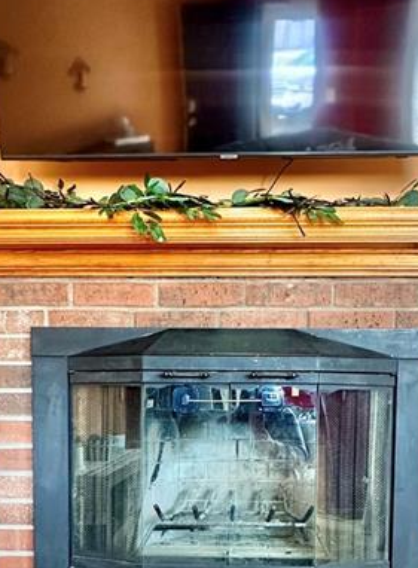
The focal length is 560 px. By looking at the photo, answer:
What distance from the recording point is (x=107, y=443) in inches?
56.4

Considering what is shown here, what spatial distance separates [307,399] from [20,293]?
0.77 metres

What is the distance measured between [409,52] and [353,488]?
1051 millimetres

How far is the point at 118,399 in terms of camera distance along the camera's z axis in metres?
1.43

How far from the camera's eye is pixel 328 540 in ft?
4.46

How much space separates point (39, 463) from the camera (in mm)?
1427

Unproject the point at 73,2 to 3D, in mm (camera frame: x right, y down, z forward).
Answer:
(-313, -656, 1365)

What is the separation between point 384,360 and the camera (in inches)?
53.2

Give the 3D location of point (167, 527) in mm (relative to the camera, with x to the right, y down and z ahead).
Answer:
(-106, 632, 1433)

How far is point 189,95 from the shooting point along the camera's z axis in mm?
1356

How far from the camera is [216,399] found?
141 cm

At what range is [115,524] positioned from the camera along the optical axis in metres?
1.41

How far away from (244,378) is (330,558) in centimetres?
49

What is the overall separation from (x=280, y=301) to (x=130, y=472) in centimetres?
58

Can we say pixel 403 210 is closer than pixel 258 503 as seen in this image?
Yes

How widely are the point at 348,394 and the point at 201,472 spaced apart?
0.43 m

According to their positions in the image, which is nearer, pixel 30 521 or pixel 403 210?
pixel 403 210

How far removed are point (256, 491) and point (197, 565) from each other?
0.23 m

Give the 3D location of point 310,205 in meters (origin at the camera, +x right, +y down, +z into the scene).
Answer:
(0.22, -0.17, 1.22)

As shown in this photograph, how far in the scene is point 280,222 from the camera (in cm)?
125
